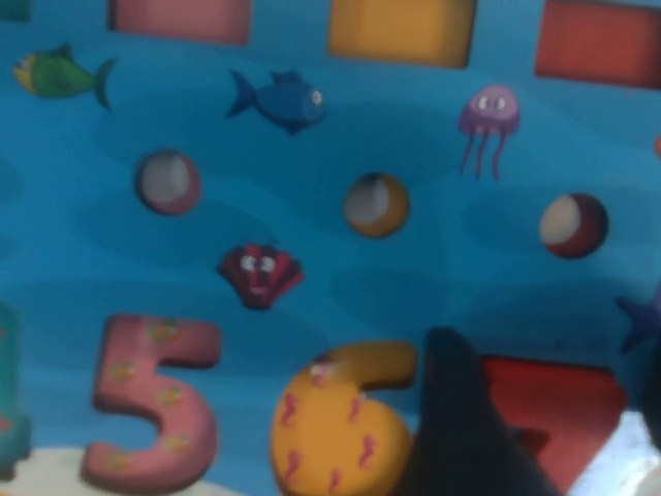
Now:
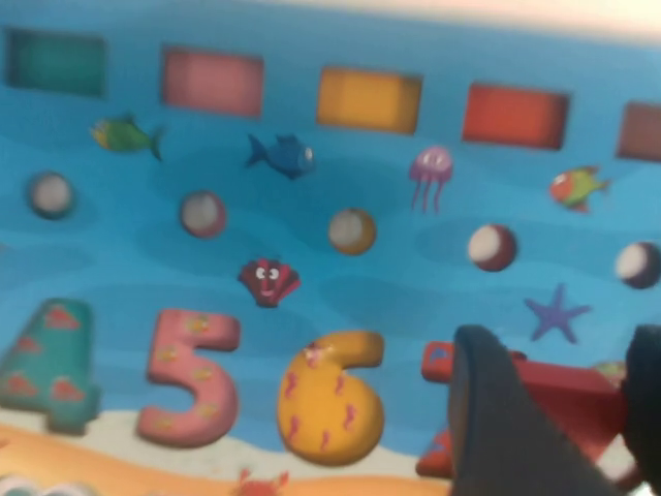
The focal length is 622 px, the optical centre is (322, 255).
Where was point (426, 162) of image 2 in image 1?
[482, 108]
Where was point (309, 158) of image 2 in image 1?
[317, 104]
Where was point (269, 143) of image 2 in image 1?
[260, 82]
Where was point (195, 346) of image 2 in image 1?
[160, 362]
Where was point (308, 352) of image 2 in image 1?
[313, 368]
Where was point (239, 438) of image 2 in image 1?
[218, 482]
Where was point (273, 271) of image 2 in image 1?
[266, 260]
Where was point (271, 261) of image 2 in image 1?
[263, 248]
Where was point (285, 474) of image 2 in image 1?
out of view
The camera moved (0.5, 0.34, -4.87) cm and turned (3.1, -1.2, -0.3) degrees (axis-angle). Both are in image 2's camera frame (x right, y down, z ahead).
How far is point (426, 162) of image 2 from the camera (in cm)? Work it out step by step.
In image 1: (482, 108)
Lens distortion: small
Without the rotation = (482, 108) rotated by (-3.1, 1.2, 0.3) degrees = (495, 143)
Disparity in x = 495 - 426 = 69 px
Pixels from centre = 495 - 322 = 173 px
Depth = (focal length × move right - pixels from centre × move ahead) / disparity = (622 × 0.5 - 173 × (-4.87)) / 69 = (311 - (-842.51)) / 69 = 1153.51 / 69 = 16.7 cm
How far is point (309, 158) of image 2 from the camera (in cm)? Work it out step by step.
In image 1: (317, 104)
Lens distortion: small
Without the rotation = (317, 104) rotated by (-3.1, 1.2, 0.3) degrees = (331, 139)
Disparity in x = 331 - 309 = 22 px
Pixels from centre = 331 - 322 = 9 px
Depth = (focal length × move right - pixels from centre × move ahead) / disparity = (622 × 0.5 - 9 × (-4.87)) / 22 = (311 - (-43.83)) / 22 = 354.83 / 22 = 16.1 cm
